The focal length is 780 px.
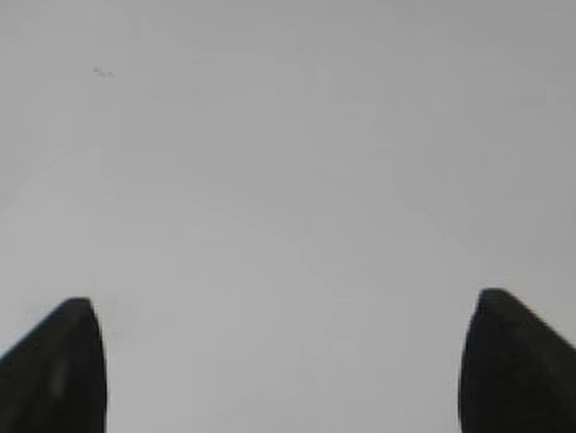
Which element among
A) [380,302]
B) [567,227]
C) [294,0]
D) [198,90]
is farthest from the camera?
[294,0]

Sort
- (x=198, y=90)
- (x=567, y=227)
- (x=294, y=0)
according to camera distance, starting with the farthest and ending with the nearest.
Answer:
(x=294, y=0) → (x=198, y=90) → (x=567, y=227)

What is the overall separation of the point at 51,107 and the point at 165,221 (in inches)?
3.89

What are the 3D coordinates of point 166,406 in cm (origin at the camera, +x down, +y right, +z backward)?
(7.9, -5.1, -33.1)

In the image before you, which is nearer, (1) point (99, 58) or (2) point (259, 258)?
(2) point (259, 258)

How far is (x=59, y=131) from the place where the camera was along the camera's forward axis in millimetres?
415

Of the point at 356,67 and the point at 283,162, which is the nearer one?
the point at 283,162

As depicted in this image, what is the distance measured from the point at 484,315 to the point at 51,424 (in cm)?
6.0

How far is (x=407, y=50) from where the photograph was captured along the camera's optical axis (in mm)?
472

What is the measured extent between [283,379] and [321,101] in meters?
0.17

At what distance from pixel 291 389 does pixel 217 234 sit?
0.285 feet

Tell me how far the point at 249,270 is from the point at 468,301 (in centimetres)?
10.4

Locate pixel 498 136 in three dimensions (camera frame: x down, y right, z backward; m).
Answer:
(-0.044, 0.117, -0.434)

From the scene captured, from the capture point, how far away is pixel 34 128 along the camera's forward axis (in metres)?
0.42

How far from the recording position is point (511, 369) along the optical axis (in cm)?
10.2

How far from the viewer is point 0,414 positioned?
0.277ft

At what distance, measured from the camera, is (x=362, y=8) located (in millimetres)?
491

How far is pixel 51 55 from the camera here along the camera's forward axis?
1.472 feet

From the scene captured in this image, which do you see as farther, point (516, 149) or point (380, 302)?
point (516, 149)

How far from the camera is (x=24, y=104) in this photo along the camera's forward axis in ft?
1.40

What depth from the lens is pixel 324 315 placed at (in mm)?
361

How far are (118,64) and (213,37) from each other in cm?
5.9

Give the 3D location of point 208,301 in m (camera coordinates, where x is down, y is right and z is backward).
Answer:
(0.039, -0.037, -0.362)
